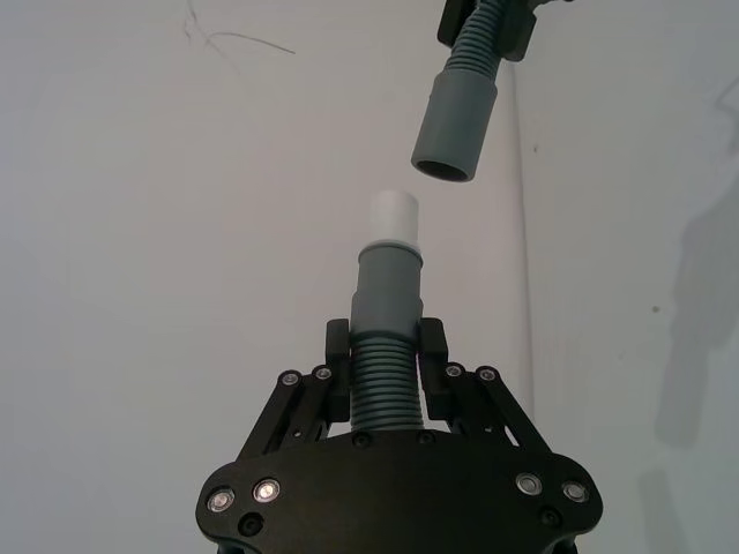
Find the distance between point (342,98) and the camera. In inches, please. 20.5 inches
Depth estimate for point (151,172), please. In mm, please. 453 millimeters
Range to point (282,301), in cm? 44.4 centimeters
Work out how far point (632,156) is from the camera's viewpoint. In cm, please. 33.8 centimeters
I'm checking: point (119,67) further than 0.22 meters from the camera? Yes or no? yes
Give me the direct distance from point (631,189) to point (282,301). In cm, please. 31.2 centimeters
